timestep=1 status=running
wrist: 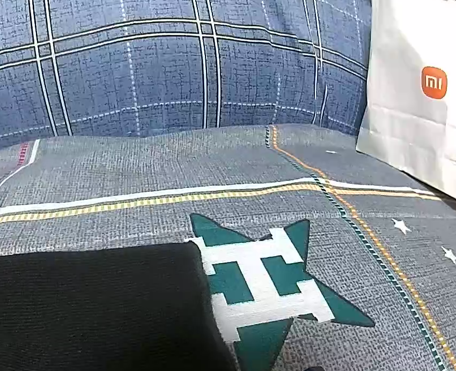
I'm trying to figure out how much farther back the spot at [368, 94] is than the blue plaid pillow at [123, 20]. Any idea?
9.8 cm
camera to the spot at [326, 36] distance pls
36.6 cm
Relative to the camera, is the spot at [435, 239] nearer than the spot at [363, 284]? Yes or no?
no
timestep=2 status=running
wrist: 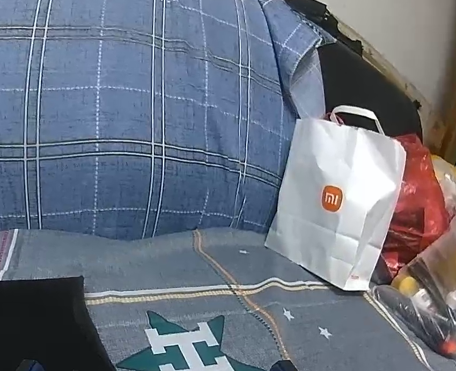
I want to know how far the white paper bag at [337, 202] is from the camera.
43.1 cm
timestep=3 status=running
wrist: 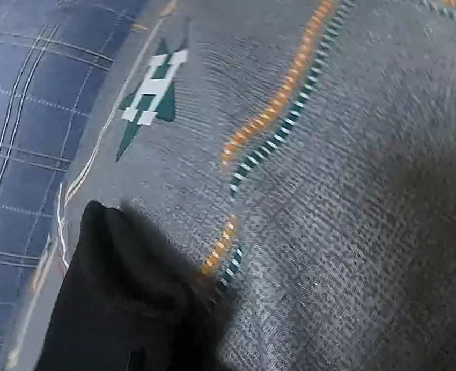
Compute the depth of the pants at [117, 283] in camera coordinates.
13.8 cm
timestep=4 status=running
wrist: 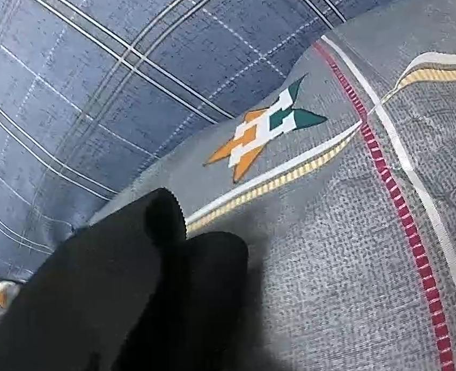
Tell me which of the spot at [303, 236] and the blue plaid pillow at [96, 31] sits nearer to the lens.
the spot at [303, 236]
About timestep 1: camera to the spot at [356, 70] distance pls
39.4 cm
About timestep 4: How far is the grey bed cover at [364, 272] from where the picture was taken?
11.2 cm
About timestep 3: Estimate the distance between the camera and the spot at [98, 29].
35.4 cm
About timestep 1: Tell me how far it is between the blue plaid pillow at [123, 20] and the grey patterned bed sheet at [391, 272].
30.4 cm
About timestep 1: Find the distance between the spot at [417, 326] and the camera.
14.6 cm
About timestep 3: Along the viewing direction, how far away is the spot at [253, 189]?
12.8 cm
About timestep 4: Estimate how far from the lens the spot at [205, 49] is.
26.3 cm
